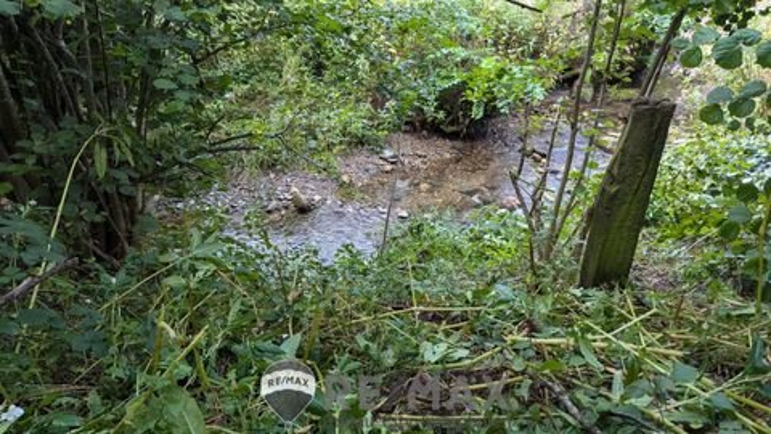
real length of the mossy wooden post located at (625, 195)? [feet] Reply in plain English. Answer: At full length, the mossy wooden post located at (625, 195) measures close to 3.1 ft.
